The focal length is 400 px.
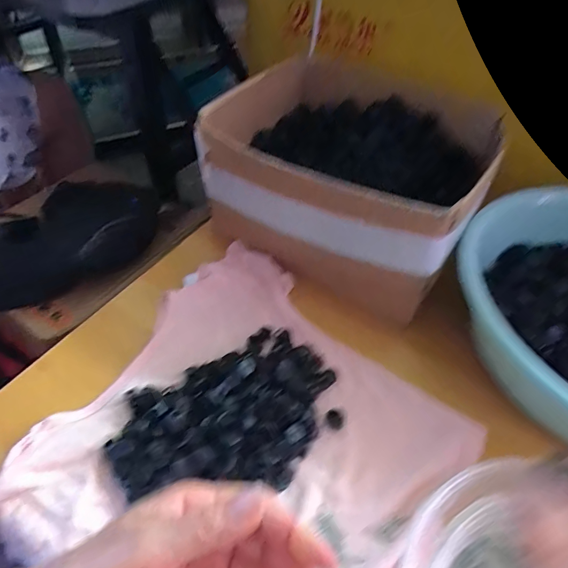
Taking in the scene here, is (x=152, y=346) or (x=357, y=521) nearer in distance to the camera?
(x=357, y=521)

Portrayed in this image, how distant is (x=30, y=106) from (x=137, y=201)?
0.346 metres

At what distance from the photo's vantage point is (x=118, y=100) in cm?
137.1

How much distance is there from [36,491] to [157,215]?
377mm

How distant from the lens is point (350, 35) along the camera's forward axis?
0.509 metres

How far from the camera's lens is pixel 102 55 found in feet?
3.836

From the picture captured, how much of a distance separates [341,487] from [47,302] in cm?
41.3

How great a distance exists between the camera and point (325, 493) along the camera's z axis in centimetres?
31.9

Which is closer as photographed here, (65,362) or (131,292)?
(65,362)

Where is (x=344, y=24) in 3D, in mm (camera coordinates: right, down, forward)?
(75, -324, 508)

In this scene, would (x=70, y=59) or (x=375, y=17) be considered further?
(x=70, y=59)

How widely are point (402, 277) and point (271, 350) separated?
14.2 cm

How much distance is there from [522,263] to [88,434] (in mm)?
458

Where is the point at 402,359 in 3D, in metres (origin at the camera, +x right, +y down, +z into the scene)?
(0.126, 0.080, 0.431)

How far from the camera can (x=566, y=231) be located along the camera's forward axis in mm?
453

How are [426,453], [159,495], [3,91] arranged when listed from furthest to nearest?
[3,91] → [426,453] → [159,495]

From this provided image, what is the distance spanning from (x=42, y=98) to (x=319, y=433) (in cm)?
79.8

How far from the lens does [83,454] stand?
326 mm

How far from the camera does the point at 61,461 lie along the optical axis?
12.68 inches

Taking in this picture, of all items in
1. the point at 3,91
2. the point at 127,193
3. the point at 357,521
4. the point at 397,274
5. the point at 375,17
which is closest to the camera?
the point at 357,521

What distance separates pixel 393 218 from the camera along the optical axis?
1.110 feet

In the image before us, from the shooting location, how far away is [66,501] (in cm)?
30.5

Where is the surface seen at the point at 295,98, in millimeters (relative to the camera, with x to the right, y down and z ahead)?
(15, -245, 536)
